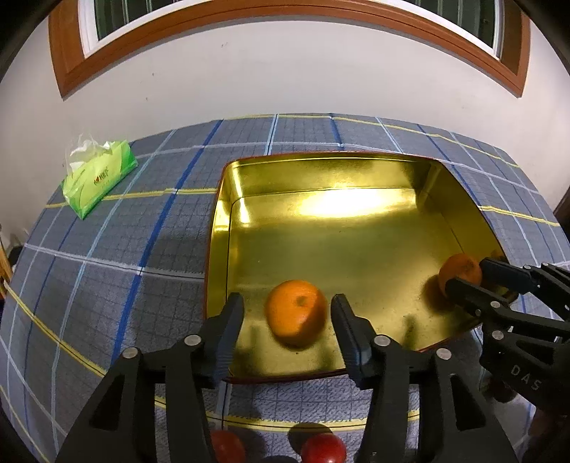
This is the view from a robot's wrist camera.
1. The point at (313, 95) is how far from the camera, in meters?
About 0.443 m from the camera.
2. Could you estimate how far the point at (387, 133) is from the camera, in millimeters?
It's about 331 mm away.
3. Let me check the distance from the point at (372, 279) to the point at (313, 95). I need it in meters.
Somewhere around 0.470 m.
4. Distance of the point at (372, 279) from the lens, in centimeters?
Somewhere near 16.9 cm.
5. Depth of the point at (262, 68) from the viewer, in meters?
Close to 0.385 m.
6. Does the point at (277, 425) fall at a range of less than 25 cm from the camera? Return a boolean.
true
